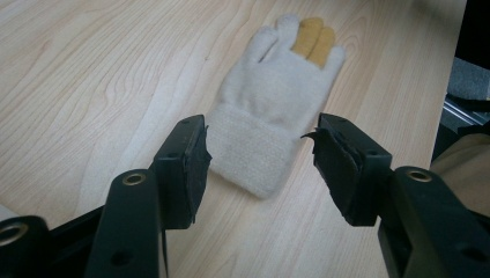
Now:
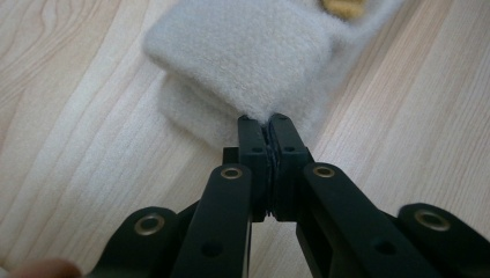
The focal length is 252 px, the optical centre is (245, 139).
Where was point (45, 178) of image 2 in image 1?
hidden
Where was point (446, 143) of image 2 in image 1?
hidden
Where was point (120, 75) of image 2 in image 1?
[159, 133]
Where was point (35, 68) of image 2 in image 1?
[101, 129]
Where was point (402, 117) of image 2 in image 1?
hidden
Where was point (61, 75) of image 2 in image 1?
[119, 133]
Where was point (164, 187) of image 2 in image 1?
hidden
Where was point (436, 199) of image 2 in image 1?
hidden
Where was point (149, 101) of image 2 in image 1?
hidden
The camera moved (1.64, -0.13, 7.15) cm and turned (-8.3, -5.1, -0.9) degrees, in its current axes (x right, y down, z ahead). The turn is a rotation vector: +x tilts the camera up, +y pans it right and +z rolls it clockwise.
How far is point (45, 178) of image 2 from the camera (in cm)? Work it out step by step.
In image 1: hidden, so can't triangulate
Depth ≈ 12.0 cm
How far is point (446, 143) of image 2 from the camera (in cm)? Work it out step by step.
In image 1: hidden, so can't triangulate
Depth ≈ 14.3 cm
